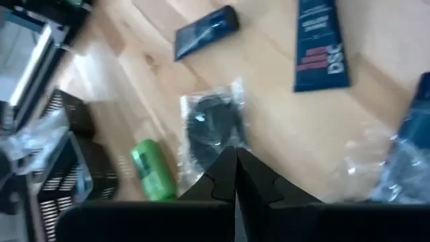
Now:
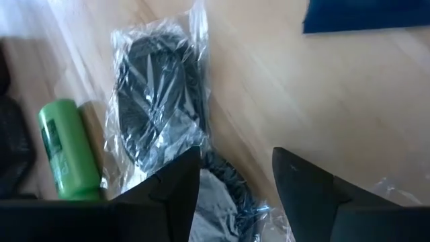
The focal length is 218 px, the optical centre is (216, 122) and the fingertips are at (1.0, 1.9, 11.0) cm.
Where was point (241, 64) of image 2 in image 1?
[263, 109]
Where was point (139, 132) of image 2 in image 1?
[206, 155]
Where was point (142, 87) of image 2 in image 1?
[204, 128]
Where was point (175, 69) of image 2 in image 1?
[226, 115]
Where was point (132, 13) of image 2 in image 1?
[193, 84]
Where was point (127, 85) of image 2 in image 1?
[194, 127]
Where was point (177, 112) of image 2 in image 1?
[229, 141]
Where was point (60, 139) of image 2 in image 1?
[149, 165]
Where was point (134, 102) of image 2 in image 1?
[200, 137]
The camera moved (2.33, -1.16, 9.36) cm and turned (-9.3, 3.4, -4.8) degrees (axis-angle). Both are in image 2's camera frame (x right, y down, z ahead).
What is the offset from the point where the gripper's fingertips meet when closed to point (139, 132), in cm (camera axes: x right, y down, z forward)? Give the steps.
Same point in image 1: (206, 155)
Lens distortion: small
With the camera's turn undone = (206, 155) rotated by (9.3, -3.4, 4.8) degrees = (192, 118)
Disparity in x = 192 - 139 = 53 px
Pixels from centre = 192 - 216 = -24 px
Depth = (focal length * move right - pixels from centre * move ahead) / disparity = (218 * 2.33 - (-24) * 9.36) / 53 = (507.94 - (-224.64)) / 53 = 732.58 / 53 = 13.8 cm
Right of the camera = (x - centre x) * depth / focal length = (139 - 216) * 13.8 / 218 = -4.9 cm
Down from the camera = (y - centre y) * depth / focal length = (132 - 122) * 13.8 / 218 = 0.6 cm
Offset = (right, down, depth) - fingertips = (-4.9, 0.6, 13.8) - (1.0, 1.9, 11.0) = (-5.9, -1.3, 2.8) cm
If I closed now, would that point be between the fingertips? no
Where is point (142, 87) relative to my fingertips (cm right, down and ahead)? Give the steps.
Same point in image 1: (204, 128)
Lens distortion: small
With the camera's turn undone = (204, 128) rotated by (9.3, -3.4, 4.8) degrees = (192, 91)
Disparity in x = 192 - 142 = 50 px
Pixels from centre = 192 - 216 = -24 px
Depth = (focal length * move right - pixels from centre * move ahead) / disparity = (218 * 2.33 - (-24) * 9.36) / 50 = (507.94 - (-224.64)) / 50 = 732.58 / 50 = 14.7 cm
Right of the camera = (x - centre x) * depth / focal length = (142 - 216) * 14.7 / 218 = -5.0 cm
Down from the camera = (y - centre y) * depth / focal length = (87 - 122) * 14.7 / 218 = -2.4 cm
Offset = (right, down, depth) - fingertips = (-5.0, -2.4, 14.7) - (1.0, 1.9, 11.0) = (-6.0, -4.3, 3.7) cm
If I closed now, would that point be between the fingertips? no
